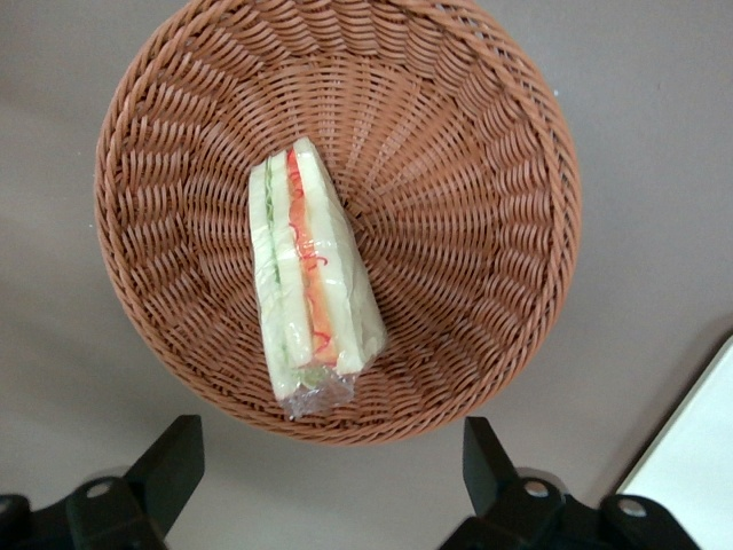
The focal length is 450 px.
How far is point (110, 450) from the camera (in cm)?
40.2
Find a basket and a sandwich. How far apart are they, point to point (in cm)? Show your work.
Basket: at (481, 138), depth: about 28.1 cm
Sandwich: at (307, 287), depth: about 22.9 cm
Gap across the image: about 13.9 cm
Depth gap = 28.1 - 22.9 = 5.2 cm
Straight-line distance = sqrt(gap across the image^2 + depth gap^2) = sqrt(13.9^2 + 5.2^2) = 14.8 cm
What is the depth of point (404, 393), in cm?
31.7
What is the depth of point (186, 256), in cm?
32.3
